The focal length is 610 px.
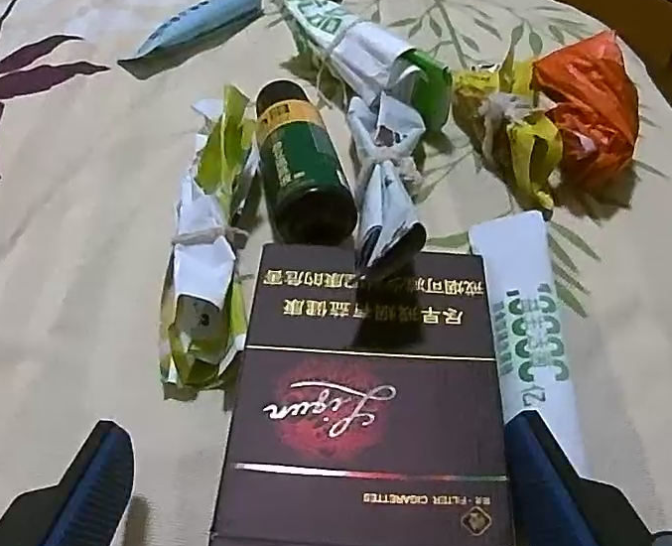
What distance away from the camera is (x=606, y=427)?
0.136 m

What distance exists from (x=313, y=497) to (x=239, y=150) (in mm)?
108

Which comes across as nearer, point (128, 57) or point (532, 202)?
point (532, 202)

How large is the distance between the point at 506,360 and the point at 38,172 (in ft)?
0.553

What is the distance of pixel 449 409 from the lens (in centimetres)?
11.7

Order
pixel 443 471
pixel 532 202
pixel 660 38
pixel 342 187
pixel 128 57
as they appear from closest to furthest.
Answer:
pixel 443 471 → pixel 342 187 → pixel 532 202 → pixel 128 57 → pixel 660 38

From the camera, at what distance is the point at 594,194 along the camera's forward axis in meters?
0.198

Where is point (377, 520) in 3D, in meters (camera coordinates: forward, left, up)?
(0.100, -0.007, -0.043)

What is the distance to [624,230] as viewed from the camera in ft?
0.608

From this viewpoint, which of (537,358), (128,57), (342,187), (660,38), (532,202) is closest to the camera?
(537,358)

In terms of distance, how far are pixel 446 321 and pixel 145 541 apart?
80 mm

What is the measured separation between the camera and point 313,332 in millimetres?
129

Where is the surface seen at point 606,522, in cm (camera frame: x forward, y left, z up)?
(8.1, -4.2, -3.8)

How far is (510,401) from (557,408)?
0.011 metres

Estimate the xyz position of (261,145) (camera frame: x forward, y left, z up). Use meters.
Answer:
(0.187, 0.023, 0.040)

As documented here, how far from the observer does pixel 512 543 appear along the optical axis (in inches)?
3.83

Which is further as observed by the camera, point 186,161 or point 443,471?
point 186,161

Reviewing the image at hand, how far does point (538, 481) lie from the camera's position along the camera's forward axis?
0.316ft

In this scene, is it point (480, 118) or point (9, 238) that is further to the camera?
point (480, 118)

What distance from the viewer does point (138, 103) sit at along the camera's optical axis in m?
0.230

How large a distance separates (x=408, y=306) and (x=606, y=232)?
0.090 metres

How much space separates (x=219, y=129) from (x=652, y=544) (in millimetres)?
153

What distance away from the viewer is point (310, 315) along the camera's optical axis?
5.22 inches
